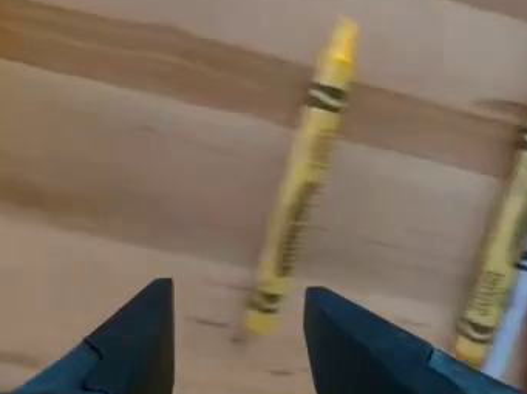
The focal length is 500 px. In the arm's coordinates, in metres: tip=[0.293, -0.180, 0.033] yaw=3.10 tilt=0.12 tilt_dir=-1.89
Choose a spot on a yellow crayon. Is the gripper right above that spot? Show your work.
Yellow crayon: at (305, 178)
Going straight down, the gripper lands at: (235, 244)
Offset right in the image ≈ 0.020 m
Offset up in the image ≈ 0.020 m
Image right, in the arm's axes = (cos(yaw), sin(yaw)) = (cos(3.10), sin(3.10)) = (-0.999, 0.042)
Image up, in the arm's axes = (-sin(yaw), cos(yaw)) = (-0.042, -0.999)
Move = offset right * image right + offset up * image up = 0.020 * (-0.999, 0.042) + 0.020 * (-0.042, -0.999) = (-0.021, -0.019) m
New position = tip + move = (0.293, -0.180) + (-0.021, -0.019) = (0.272, -0.199) m
Distance to move = sqrt((-0.021)^2 + (-0.019)^2) = 0.028 m
Lined up (within 0.02 m)? 0.028 >= 0.02, so no
